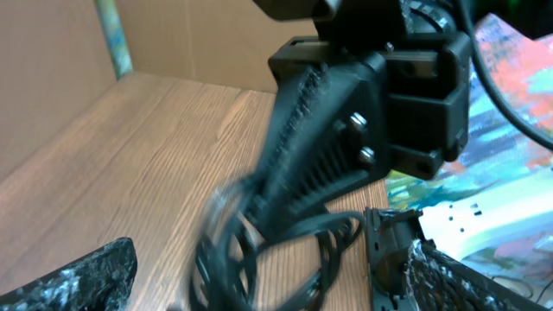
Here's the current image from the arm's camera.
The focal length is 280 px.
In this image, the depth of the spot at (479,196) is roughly 34.5 cm.
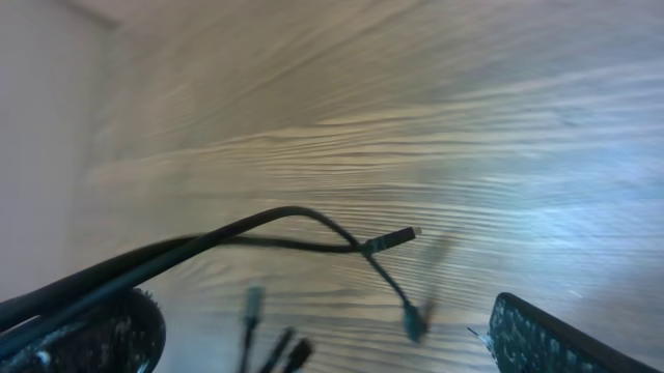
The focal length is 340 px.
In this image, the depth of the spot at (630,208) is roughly 19.3 cm.
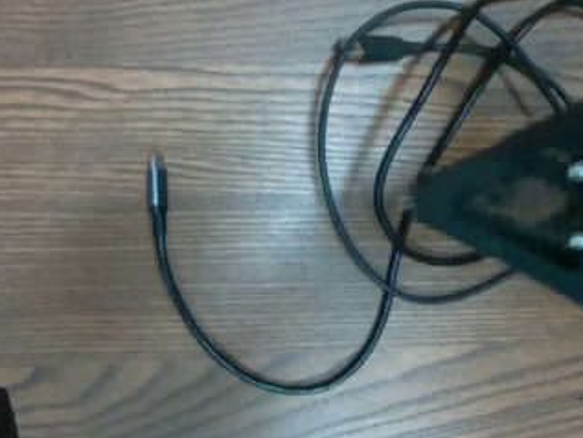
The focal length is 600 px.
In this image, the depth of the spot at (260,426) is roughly 34.2 cm.
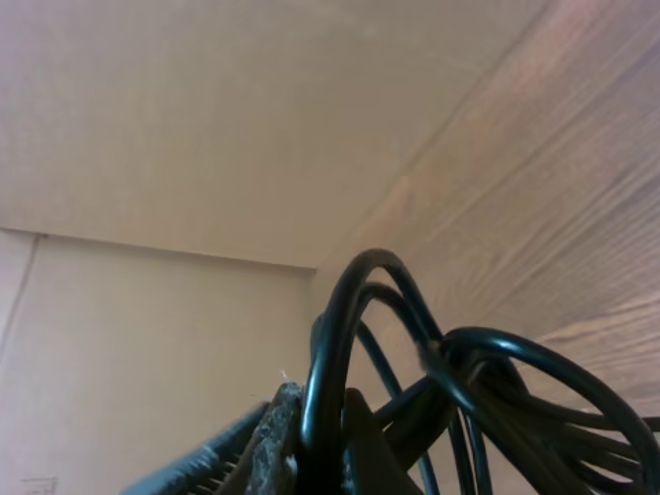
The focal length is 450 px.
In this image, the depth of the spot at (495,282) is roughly 58.2 cm.
